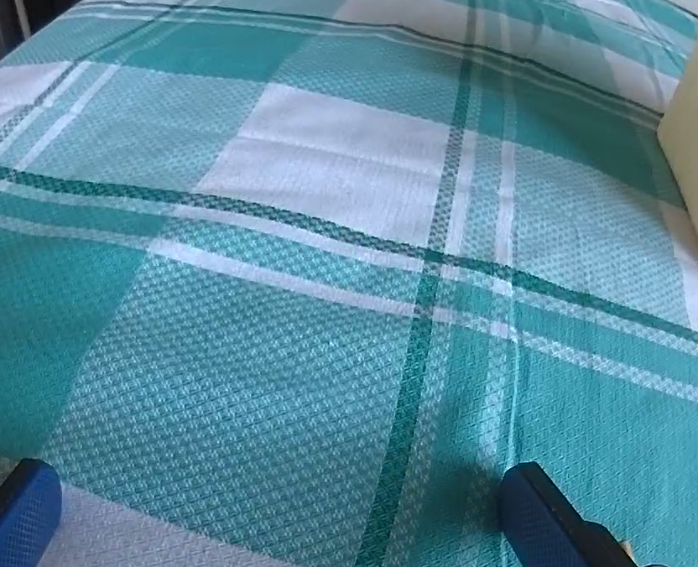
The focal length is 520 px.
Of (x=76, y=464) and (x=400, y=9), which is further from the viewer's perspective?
(x=400, y=9)

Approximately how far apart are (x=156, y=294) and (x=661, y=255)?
0.18m

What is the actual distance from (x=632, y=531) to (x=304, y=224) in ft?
0.42

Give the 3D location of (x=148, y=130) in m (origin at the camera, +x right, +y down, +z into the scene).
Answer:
(-0.075, -0.060, 0.183)

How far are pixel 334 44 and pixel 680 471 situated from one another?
234 mm

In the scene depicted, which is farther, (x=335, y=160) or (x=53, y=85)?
(x=53, y=85)

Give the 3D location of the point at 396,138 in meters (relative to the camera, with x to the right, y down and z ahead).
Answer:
(0.019, -0.055, 0.192)

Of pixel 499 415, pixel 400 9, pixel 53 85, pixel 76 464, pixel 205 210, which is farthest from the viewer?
pixel 400 9

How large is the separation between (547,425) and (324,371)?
0.06 m

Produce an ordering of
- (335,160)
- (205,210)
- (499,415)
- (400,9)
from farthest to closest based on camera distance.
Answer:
(400,9), (335,160), (205,210), (499,415)

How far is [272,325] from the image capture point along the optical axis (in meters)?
0.13

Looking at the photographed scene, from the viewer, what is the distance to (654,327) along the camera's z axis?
0.489 feet

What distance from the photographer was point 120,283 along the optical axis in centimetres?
13.5

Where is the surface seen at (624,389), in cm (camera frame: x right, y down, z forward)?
(8.0, 2.9, 13.3)

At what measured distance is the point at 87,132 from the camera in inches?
7.10

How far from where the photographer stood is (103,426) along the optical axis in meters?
0.11

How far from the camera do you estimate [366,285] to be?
0.14m

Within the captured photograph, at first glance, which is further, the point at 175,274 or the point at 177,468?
the point at 175,274

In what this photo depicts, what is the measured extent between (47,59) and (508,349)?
25.5 cm

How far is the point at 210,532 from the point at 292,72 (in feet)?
0.63

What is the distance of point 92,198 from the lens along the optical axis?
15.7 centimetres

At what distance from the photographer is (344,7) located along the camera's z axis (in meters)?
0.28

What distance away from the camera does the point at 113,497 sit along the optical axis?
0.320ft
